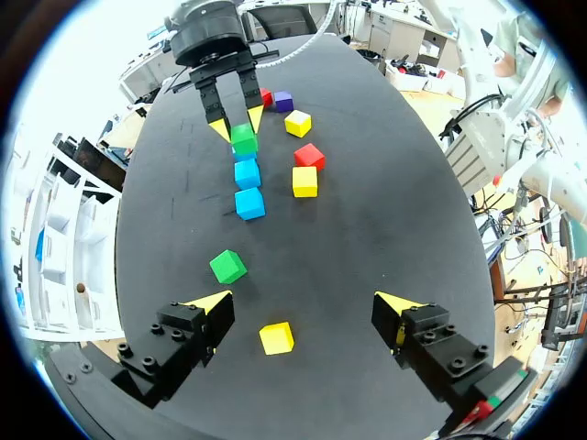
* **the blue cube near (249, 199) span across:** 3.5 cm
